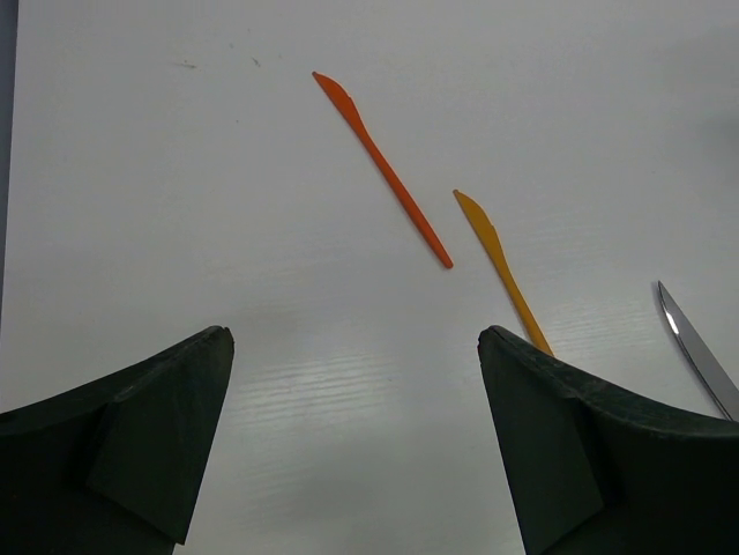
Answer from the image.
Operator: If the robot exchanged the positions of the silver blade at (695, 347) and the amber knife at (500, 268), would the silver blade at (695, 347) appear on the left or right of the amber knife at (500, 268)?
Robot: left
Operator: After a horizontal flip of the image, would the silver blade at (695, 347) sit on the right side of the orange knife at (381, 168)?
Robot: no
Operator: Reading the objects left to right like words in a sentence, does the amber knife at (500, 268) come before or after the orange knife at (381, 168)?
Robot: after
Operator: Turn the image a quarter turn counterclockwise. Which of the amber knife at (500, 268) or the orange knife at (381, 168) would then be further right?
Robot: the amber knife
